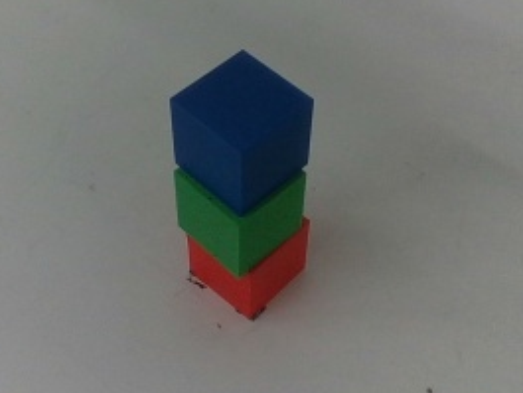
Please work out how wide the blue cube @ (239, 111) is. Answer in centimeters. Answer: Roughly 6.5 centimeters.
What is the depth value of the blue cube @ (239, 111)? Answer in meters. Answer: About 0.394 meters.
